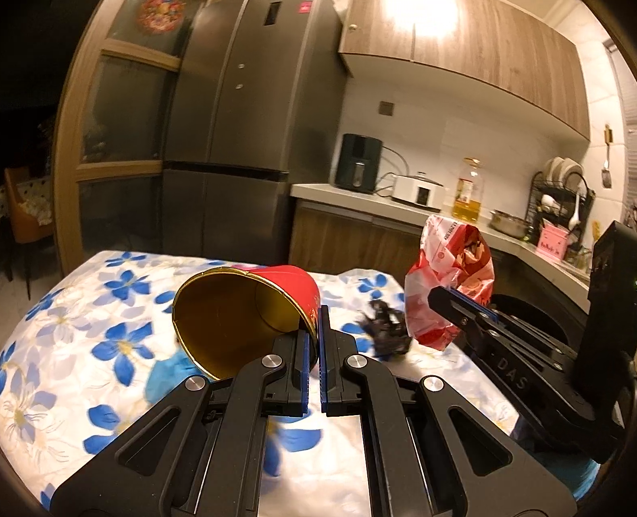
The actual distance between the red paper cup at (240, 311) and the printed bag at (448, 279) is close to 17.0 cm.
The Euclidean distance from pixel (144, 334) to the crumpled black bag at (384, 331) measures 32.7 cm.
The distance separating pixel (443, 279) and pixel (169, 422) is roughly 20.9 cm.
